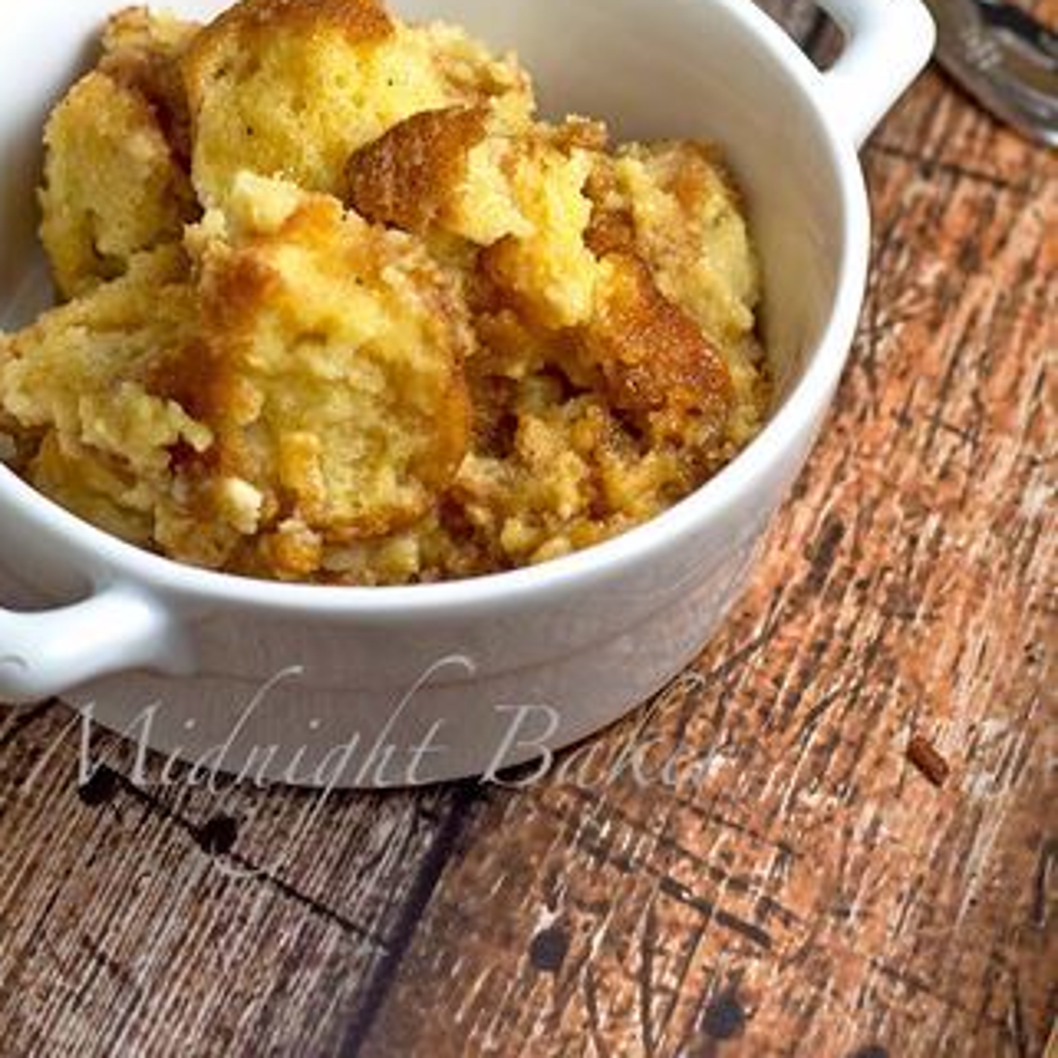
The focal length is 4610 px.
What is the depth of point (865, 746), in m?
0.574
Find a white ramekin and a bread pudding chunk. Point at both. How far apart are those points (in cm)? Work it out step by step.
White ramekin: at (341, 641), depth ~ 52.1 cm
Bread pudding chunk: at (367, 301), depth ~ 53.7 cm
Difference across the image ~ 3.7 cm
Depth difference = 53.7 - 52.1 = 1.6 cm
Distance = sqrt(difference across the image**2 + depth difference**2) = sqrt(3.7**2 + 1.6**2) = 4.0 cm
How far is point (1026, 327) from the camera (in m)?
0.623
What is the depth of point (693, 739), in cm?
57.3
